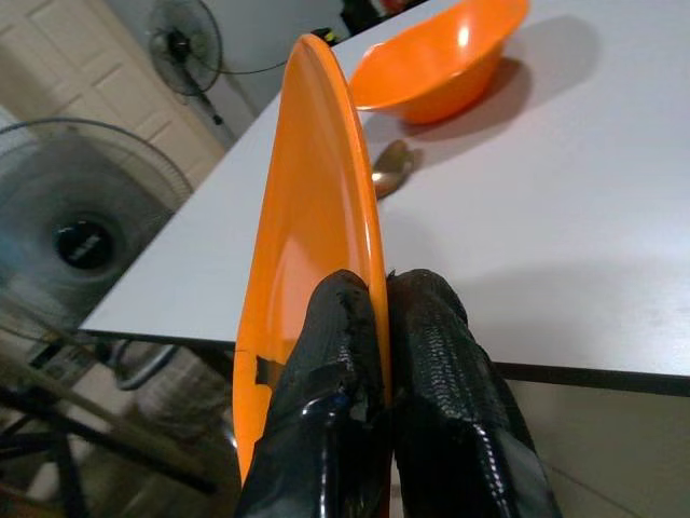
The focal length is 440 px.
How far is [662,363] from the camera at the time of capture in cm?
17.8

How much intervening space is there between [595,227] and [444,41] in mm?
306

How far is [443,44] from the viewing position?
1.510 feet

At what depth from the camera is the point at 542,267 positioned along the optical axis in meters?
0.24

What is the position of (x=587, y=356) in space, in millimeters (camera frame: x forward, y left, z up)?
(196, -109, -46)

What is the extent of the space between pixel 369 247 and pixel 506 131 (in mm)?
309

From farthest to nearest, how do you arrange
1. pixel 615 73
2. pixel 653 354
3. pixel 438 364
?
1. pixel 615 73
2. pixel 653 354
3. pixel 438 364

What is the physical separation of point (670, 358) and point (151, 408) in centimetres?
88.9

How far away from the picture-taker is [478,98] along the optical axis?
41.2 centimetres

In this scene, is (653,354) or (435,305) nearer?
(435,305)

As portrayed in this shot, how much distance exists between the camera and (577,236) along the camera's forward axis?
24.2 cm

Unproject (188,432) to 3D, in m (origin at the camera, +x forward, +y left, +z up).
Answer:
(0.887, 0.321, -0.363)

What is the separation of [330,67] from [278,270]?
5.93 inches

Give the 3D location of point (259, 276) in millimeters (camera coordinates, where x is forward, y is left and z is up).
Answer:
(261, 52, -14)

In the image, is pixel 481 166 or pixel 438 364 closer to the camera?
pixel 438 364

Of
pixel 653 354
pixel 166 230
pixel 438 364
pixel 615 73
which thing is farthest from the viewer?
pixel 166 230

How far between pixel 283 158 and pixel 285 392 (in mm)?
177

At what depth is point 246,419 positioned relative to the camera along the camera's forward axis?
24.3cm

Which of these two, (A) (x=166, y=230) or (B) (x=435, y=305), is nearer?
(B) (x=435, y=305)

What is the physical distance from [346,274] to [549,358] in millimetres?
159

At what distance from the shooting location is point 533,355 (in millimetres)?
210

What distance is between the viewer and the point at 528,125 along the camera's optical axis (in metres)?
0.34

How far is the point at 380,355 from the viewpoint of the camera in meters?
0.07
